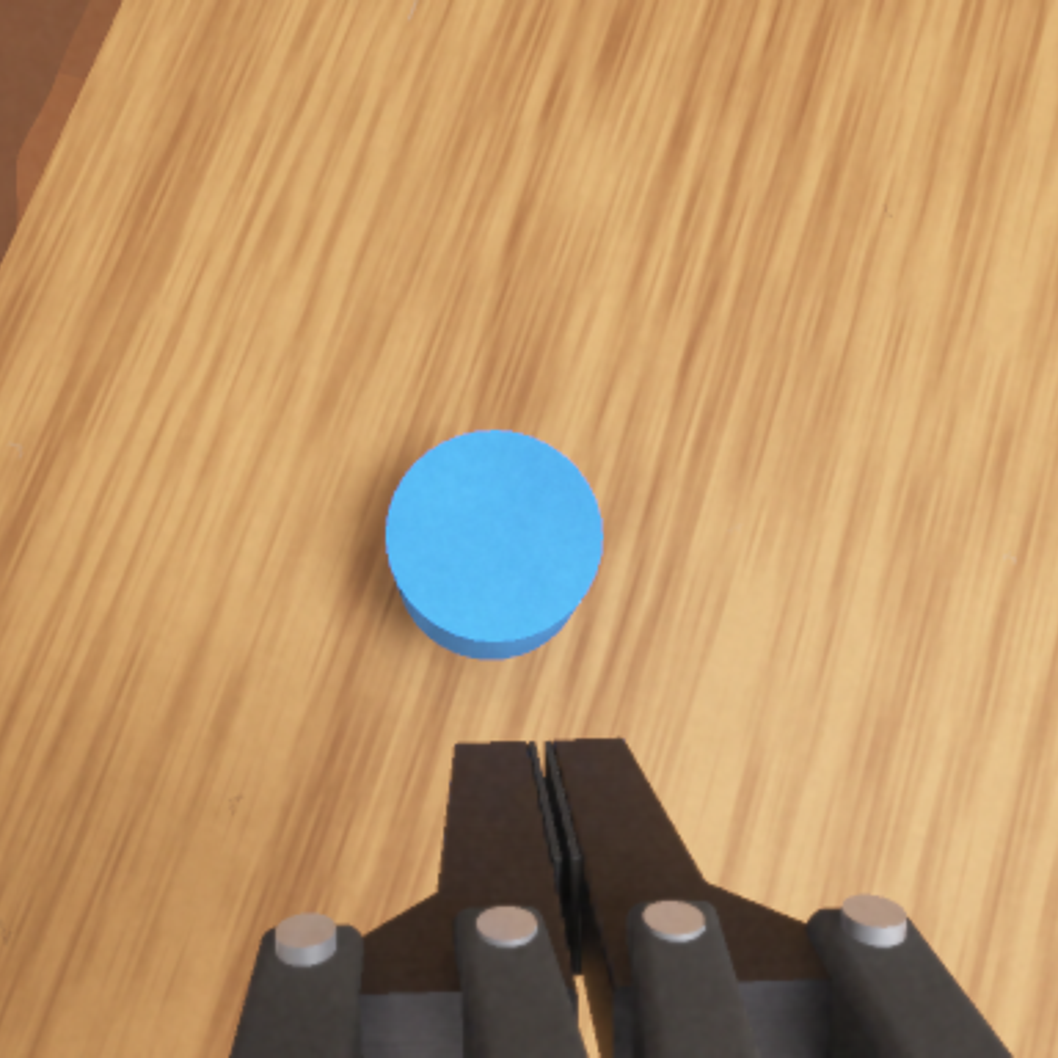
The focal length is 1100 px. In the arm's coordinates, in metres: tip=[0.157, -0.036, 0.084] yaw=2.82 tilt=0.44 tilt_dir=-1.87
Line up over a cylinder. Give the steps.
Cylinder: at (494, 544)
Going straight down, the gripper lands at: (505, 785)
Gap right in the image ≈ -0.002 m
Gap up in the image ≈ 0.044 m
Image right, in the arm's axes = (cos(yaw), sin(yaw)) = (cos(2.82), sin(2.82)) = (-0.949, 0.316)
Image up, in the arm's axes = (-sin(yaw), cos(yaw)) = (-0.316, -0.949)
Move = gap right × image right + gap up × image up = -0.002 × (-0.949, 0.316) + 0.044 × (-0.316, -0.949) = (-0.012, -0.042) m
Goal = tip + move = (0.157, -0.036) + (-0.012, -0.042) = (0.145, -0.078) m
Length of the move = √((-0.012)² + (-0.042)²) = 0.044 m
Lined up already (within 0.02 m)? 0.044 ≥ 0.02, so no
